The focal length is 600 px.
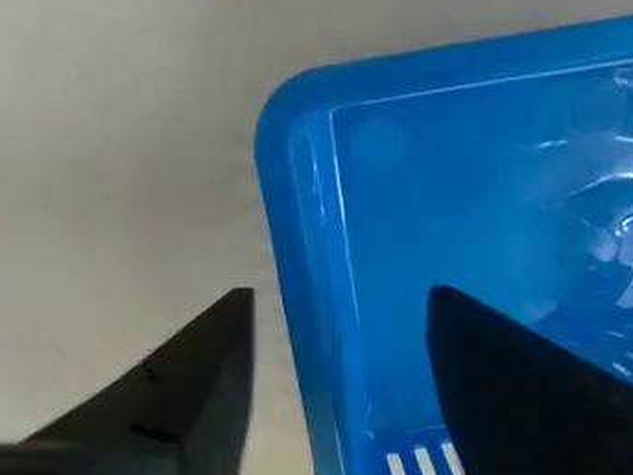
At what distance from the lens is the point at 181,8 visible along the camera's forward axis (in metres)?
0.12

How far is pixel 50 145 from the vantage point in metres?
0.13

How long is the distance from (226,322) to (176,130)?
0.06 metres

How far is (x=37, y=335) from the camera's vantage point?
14.2 cm

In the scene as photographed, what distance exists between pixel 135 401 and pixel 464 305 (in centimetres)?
5.4

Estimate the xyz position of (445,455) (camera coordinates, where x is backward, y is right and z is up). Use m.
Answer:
(-0.161, 0.034, -0.057)

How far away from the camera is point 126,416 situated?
0.202 feet

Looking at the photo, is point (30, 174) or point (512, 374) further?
point (30, 174)

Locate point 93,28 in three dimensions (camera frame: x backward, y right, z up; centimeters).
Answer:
(-12.0, -4.6, 4.3)

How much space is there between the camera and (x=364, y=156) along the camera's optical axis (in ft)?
0.45

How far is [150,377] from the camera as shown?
7.1cm

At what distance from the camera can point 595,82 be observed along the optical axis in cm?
14.0

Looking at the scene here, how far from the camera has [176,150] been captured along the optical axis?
0.433 feet

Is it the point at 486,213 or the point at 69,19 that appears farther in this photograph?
the point at 486,213

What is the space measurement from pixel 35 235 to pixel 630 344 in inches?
6.12

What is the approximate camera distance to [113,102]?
4.96 inches

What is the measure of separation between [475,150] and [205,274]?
7.0cm

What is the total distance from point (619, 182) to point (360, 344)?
7.6 cm

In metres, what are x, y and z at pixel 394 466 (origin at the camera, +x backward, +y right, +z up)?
(-0.159, 0.020, -0.060)

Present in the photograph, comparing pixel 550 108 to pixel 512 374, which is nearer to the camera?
pixel 512 374

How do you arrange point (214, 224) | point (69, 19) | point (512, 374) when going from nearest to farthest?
point (512, 374), point (69, 19), point (214, 224)

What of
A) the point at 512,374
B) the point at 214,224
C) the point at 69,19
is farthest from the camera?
the point at 214,224

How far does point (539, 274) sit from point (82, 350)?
0.380 ft
